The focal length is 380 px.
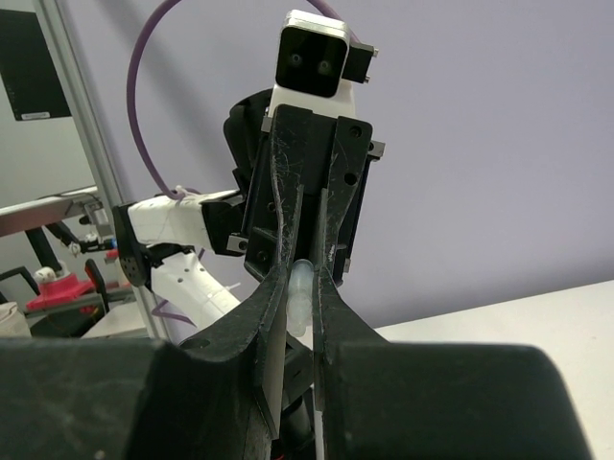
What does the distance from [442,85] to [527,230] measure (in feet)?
1.101

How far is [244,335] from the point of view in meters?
0.081

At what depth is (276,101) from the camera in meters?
0.248

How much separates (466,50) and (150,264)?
61.6 centimetres

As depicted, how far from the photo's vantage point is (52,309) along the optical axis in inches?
49.50

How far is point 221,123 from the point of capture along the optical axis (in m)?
0.660

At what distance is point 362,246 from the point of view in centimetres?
74.7

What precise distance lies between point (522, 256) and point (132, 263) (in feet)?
2.343

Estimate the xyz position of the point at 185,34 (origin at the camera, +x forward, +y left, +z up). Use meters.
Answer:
(0.623, 0.216, 0.323)

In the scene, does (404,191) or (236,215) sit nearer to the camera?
(236,215)

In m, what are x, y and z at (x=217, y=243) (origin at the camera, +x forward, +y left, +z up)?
(0.379, 0.099, -0.017)

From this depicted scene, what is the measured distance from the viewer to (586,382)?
0.493 metres

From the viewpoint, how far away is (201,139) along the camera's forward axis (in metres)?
0.670

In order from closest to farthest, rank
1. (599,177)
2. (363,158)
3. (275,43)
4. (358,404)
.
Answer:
1. (358,404)
2. (363,158)
3. (275,43)
4. (599,177)

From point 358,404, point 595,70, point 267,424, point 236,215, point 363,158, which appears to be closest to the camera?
point 358,404

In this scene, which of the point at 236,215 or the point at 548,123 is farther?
the point at 548,123

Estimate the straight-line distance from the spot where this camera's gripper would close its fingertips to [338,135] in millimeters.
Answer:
106

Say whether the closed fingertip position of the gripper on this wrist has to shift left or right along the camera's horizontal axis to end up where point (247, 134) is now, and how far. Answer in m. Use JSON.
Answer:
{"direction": "left", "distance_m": 0.050}

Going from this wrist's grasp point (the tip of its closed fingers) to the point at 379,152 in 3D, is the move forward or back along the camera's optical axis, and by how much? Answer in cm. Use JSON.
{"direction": "forward", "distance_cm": 9.8}

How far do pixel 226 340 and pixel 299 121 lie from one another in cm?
16.8

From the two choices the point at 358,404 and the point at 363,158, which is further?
the point at 363,158

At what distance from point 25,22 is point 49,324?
0.996 meters

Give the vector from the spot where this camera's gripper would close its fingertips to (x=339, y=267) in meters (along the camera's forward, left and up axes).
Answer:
(0.078, -0.020, -0.005)

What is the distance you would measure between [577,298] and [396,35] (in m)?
0.571

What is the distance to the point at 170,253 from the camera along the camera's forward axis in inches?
20.56

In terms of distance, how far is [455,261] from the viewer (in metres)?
0.757

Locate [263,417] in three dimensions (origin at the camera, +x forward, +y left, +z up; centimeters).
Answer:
(8.4, 1.2, -4.2)
